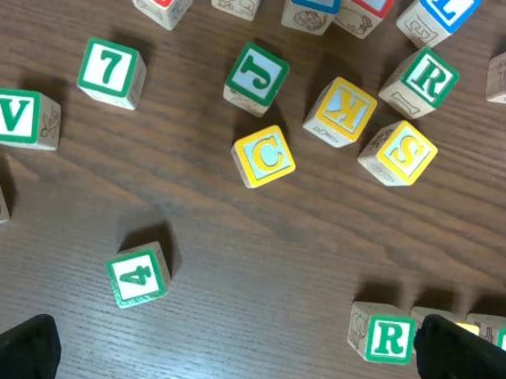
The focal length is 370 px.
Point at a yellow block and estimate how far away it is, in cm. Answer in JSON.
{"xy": [263, 158], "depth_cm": 22.2}
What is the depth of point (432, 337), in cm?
8.9
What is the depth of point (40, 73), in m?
0.24
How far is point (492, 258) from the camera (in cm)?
26.6
